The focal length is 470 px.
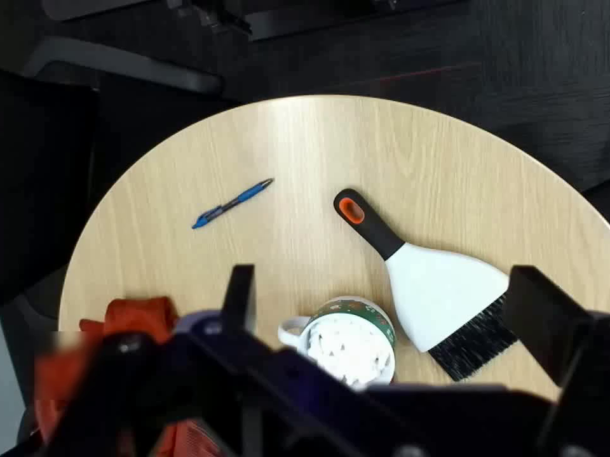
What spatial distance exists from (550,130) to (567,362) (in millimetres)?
1371

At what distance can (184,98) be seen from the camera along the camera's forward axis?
0.951m

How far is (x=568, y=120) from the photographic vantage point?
4.272ft

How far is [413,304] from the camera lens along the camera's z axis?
604mm

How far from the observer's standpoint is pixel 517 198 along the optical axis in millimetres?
577

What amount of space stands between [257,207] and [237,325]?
545mm

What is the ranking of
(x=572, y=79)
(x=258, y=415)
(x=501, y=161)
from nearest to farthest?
(x=258, y=415) → (x=501, y=161) → (x=572, y=79)

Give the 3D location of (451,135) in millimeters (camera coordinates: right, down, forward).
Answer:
(179, -114, 577)

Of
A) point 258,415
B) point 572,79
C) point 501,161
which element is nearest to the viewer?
point 258,415

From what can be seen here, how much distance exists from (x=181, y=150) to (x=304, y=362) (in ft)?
2.009

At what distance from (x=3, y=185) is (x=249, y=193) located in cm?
51.7

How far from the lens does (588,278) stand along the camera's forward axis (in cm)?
57.8

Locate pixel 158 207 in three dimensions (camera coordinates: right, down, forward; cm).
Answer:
(-22.1, -3.2, 69.5)

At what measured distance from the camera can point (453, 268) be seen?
0.584m

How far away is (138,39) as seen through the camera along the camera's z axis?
1525 millimetres

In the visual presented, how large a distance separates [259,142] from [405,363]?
36.9 cm

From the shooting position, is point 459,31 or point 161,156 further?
point 459,31

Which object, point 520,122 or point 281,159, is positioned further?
point 520,122

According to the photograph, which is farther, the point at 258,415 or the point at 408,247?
the point at 408,247

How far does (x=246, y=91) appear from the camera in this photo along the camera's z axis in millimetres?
1479

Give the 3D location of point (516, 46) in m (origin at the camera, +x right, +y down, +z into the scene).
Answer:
(0.573, -0.495, 1.289)

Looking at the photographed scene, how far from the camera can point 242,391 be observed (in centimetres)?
9.5

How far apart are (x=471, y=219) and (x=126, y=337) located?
21.70 inches
